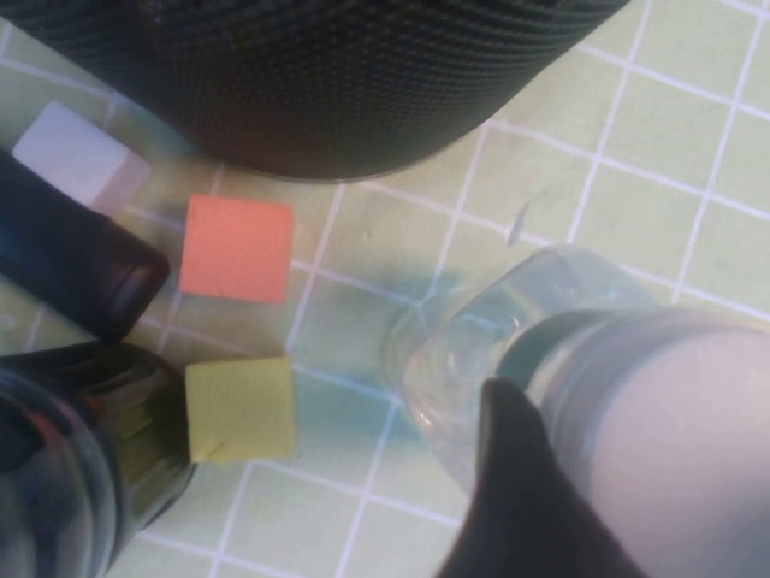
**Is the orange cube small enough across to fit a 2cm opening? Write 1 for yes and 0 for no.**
0

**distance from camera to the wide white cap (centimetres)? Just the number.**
8.8

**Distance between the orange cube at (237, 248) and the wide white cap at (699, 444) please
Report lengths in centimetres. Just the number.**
20.0

